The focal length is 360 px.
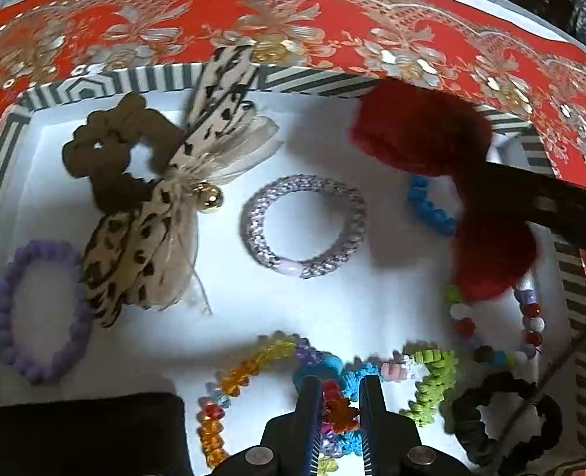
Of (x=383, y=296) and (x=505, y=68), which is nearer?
(x=383, y=296)

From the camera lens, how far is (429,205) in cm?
19.3

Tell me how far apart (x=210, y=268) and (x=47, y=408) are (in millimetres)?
102

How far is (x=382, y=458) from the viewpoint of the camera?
7.1cm

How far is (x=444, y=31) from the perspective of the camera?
0.29 m

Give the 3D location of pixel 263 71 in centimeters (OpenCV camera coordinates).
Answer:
(-1.8, -9.0, 17.9)

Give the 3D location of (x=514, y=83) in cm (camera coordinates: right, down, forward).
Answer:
(20.9, -16.5, 28.3)

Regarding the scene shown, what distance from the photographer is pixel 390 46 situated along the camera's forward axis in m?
0.26

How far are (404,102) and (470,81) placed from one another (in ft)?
0.60

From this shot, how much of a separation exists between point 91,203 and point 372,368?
0.17 metres

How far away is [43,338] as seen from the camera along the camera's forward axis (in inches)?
5.57

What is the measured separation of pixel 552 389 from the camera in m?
0.16

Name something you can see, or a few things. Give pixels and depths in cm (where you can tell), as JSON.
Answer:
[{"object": "silver bracelet", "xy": [304, 229]}, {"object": "brown scrunchie", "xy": [108, 154], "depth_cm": 16.5}, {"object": "purple bracelet", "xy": [32, 311]}, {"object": "red velvet bow", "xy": [423, 136], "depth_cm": 13.7}, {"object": "leopard bow", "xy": [155, 229], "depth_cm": 14.9}, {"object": "black scrunchie", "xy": [505, 422], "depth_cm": 15.6}]

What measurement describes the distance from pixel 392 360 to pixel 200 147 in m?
0.14

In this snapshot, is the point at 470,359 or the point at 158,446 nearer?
the point at 158,446

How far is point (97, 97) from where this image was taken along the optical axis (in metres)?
0.18

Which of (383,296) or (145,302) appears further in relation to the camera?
(383,296)

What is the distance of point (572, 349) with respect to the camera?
6.25 inches
